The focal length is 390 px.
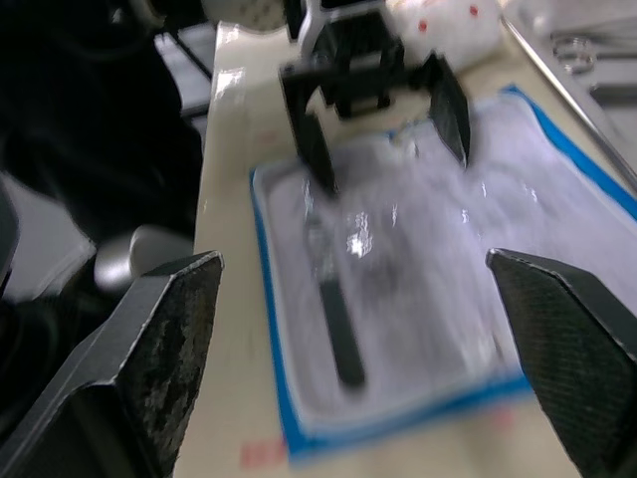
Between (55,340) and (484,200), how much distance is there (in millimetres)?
318

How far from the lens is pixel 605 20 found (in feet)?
0.974

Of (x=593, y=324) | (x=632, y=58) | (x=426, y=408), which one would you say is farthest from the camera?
(x=632, y=58)

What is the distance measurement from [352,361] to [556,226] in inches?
4.87

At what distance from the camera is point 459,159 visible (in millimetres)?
228

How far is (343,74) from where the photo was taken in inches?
8.50

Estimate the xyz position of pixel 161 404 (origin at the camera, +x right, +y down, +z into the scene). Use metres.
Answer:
(-0.026, 0.028, 0.064)

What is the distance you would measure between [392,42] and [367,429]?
0.198 metres

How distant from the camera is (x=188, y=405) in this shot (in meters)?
0.073

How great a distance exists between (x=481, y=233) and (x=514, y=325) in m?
0.119

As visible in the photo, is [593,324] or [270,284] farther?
[270,284]

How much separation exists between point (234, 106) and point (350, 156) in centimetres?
14.2

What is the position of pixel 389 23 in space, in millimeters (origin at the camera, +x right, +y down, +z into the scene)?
(42, -122, 222)

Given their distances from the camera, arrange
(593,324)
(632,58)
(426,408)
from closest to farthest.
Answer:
(593,324) < (426,408) < (632,58)

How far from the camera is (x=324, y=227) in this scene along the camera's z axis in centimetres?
21.8

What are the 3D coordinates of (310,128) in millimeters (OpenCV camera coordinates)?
(-4, -62, 226)

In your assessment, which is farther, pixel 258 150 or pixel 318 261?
pixel 258 150

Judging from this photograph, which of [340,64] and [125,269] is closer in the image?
[340,64]

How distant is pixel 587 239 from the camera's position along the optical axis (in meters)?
0.187

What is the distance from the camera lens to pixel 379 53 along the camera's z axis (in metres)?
0.215

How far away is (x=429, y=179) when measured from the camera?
0.227 meters

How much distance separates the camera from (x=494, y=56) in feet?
0.975

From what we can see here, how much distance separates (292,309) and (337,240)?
0.044 meters
